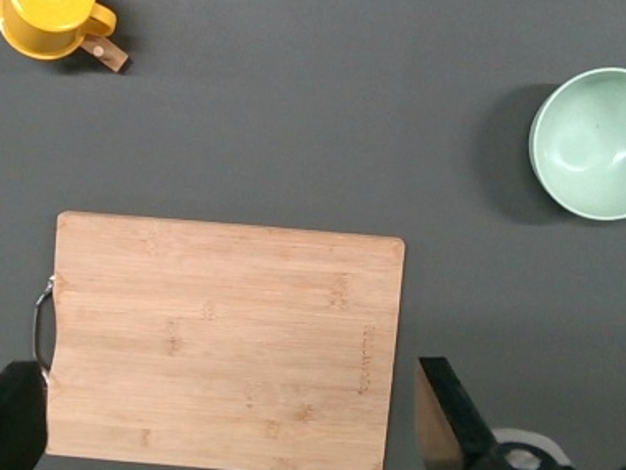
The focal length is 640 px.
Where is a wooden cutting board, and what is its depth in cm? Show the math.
Position in the image: (222, 345)
Edge pixels: (55, 333), (393, 360)
Apparent span = sqrt((393 - 55)^2 + (360 - 333)^2) = 339 px
Real span ≈ 32.8 cm
Depth = focal length * real span / apparent span = 640 * 32.8 / 339 = 61.9 cm
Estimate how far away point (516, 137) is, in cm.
61.3
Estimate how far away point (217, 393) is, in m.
0.617
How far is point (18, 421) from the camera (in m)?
0.136
